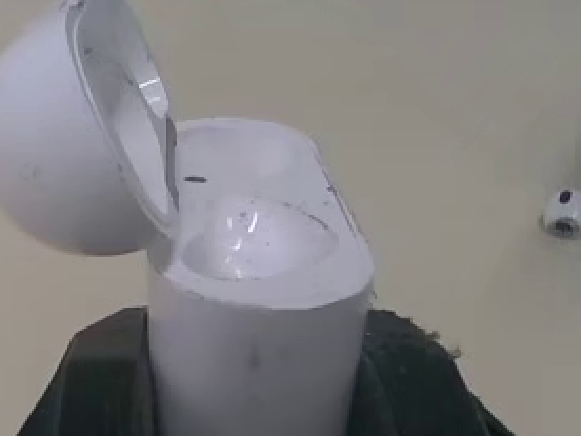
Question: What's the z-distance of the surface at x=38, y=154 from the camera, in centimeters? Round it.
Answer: Somewhere near 7 centimeters.

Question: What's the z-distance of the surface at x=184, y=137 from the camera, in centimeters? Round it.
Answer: Somewhere near 9 centimeters.

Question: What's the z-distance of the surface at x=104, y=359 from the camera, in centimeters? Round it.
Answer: Somewhere near 8 centimeters.

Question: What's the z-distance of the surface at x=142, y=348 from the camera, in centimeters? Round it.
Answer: Somewhere near 8 centimeters.

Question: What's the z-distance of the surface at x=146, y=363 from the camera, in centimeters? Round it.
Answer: Somewhere near 8 centimeters.

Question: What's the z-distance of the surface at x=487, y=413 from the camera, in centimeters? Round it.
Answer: Somewhere near 7 centimeters.

